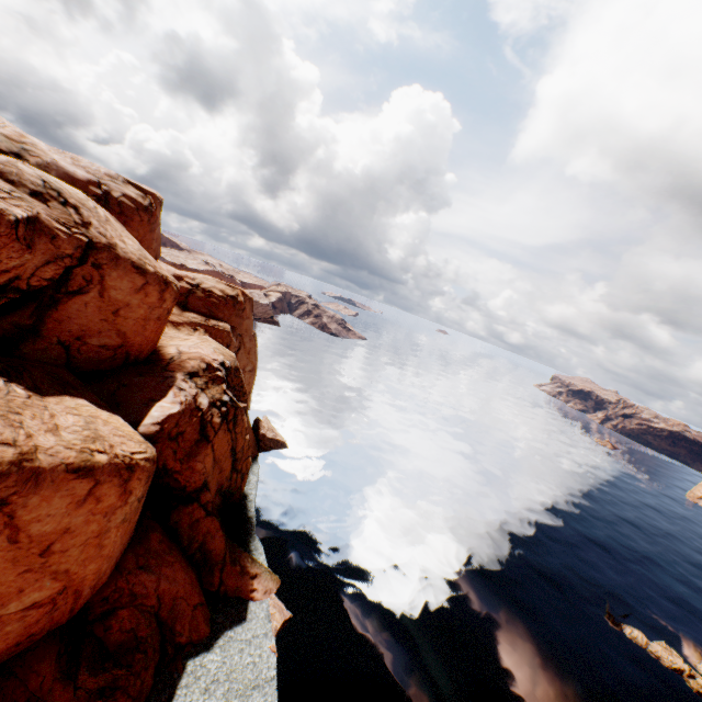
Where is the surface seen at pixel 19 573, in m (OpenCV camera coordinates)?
(-14.99, 10.04, 15.86)

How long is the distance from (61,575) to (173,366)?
16071mm

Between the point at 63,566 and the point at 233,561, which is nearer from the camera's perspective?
the point at 63,566

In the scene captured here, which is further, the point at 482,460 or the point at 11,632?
the point at 482,460

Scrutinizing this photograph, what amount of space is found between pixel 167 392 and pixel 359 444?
4041 centimetres

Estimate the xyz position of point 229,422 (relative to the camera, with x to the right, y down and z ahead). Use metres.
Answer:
(-11.01, 6.52, 31.88)

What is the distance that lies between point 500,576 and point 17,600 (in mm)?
44736

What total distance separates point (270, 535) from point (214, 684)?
46.8 feet

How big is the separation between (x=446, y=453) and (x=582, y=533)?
25075 millimetres

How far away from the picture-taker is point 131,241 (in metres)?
28.5

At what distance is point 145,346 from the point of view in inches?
1163

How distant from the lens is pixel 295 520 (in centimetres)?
3900

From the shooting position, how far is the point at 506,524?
175 feet

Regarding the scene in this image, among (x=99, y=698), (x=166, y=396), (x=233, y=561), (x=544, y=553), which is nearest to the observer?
(x=99, y=698)

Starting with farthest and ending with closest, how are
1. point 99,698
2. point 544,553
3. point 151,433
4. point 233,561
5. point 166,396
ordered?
point 544,553 → point 233,561 → point 166,396 → point 151,433 → point 99,698

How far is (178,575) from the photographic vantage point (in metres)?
23.4

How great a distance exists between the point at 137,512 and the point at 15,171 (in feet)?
72.8

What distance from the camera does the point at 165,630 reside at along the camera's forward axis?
2152 cm

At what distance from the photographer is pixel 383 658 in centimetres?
2794

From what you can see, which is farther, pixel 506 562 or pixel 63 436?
pixel 506 562

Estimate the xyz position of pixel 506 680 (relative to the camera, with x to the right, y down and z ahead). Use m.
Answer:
(13.14, 27.91, 29.72)

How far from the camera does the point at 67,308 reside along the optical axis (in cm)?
2392

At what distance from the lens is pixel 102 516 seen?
18.5 meters
